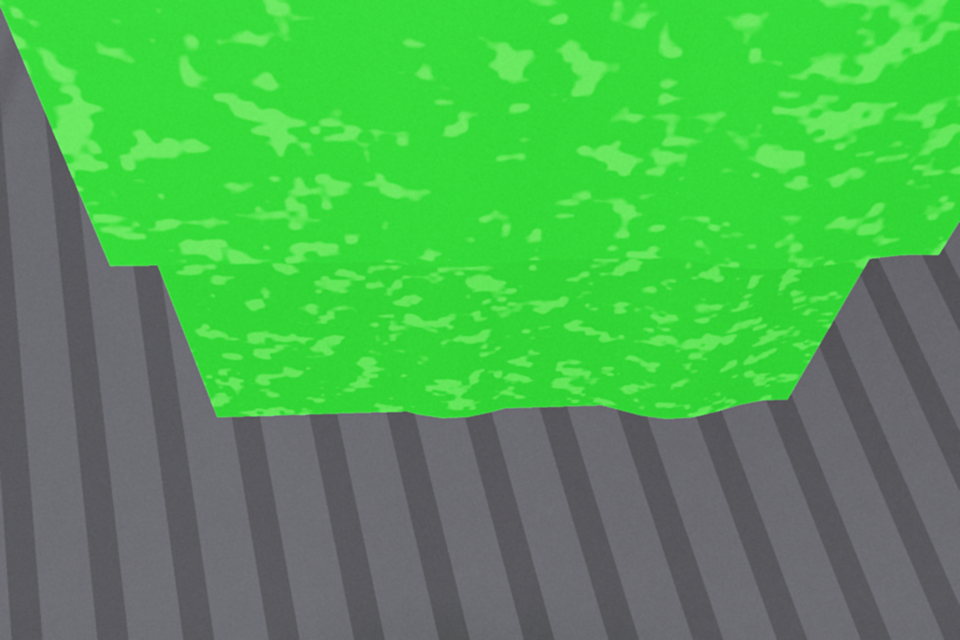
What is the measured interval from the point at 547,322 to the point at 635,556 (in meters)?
0.223

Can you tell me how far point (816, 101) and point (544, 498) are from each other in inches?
13.22

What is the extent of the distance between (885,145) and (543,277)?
0.318 feet

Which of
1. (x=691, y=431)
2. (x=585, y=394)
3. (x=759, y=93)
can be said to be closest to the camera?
(x=759, y=93)

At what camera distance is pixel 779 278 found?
294 millimetres

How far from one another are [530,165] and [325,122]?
0.037m

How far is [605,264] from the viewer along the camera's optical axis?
0.947 ft

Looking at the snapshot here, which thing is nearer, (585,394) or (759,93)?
(759,93)

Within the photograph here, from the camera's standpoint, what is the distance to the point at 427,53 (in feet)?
0.637

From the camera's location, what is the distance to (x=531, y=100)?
20.5cm

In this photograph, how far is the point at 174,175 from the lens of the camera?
0.221 meters

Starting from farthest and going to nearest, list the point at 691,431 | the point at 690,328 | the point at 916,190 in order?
the point at 691,431 > the point at 690,328 > the point at 916,190

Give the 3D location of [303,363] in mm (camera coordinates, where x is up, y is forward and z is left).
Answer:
(-11, 328, 46)

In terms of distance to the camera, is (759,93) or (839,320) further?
(839,320)

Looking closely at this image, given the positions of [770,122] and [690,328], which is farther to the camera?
[690,328]

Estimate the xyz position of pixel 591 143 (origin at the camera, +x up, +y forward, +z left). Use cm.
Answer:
(3.0, 21.6, -1.9)

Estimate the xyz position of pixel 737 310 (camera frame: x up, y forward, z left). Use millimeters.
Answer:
(2, 305, -62)

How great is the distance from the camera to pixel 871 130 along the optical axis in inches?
8.31

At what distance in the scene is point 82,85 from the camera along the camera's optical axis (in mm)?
200

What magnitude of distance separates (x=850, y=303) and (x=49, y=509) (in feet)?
1.177

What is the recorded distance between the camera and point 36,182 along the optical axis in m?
0.593

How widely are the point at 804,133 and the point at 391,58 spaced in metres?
0.071

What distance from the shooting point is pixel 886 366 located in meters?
0.554
